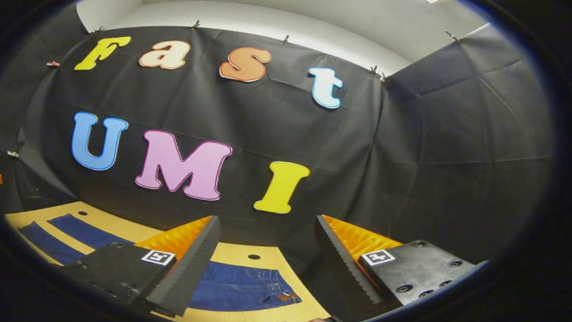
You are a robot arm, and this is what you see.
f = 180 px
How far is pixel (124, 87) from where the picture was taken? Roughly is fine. 430 mm
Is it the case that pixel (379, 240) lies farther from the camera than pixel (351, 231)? No
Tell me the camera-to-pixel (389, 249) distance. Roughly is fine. 74 mm
